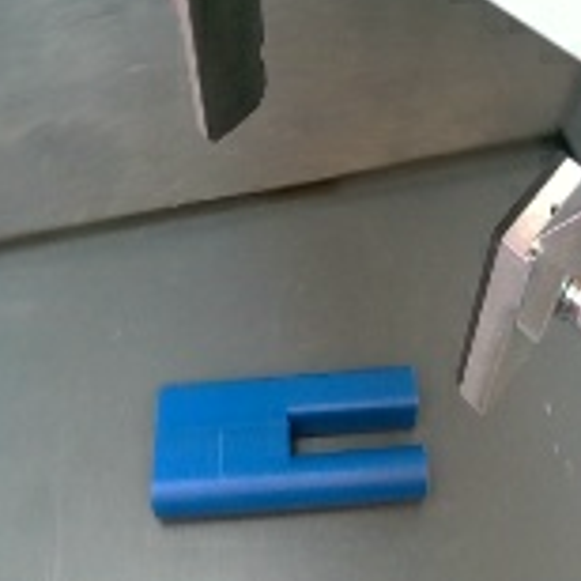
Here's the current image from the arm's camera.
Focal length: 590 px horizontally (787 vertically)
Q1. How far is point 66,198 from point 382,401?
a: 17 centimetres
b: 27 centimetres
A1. a

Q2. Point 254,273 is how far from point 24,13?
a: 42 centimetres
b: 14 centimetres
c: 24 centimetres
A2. b

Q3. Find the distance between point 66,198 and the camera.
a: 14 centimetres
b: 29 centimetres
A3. b

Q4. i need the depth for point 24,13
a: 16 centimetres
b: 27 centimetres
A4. b

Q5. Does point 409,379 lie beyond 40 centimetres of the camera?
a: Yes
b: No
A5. b

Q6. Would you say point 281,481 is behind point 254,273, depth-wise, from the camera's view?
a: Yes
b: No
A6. b

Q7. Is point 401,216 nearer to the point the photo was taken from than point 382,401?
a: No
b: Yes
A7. a

